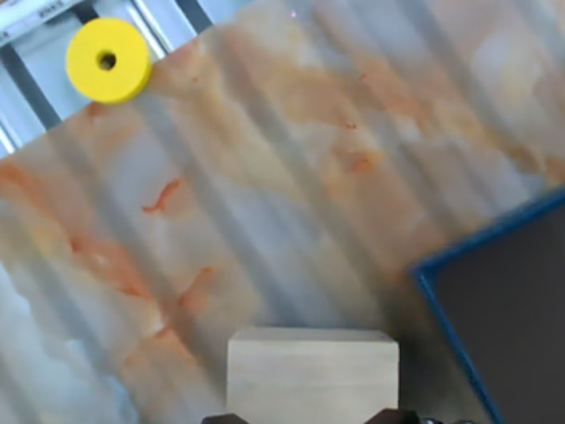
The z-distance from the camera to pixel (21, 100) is 13in.
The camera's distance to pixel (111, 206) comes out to 13in.
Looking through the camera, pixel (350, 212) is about 12in away.
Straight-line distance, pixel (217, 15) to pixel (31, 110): 4in.
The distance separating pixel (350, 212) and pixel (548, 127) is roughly 4in.
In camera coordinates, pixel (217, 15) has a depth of 13in.
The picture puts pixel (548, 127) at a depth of 12in.
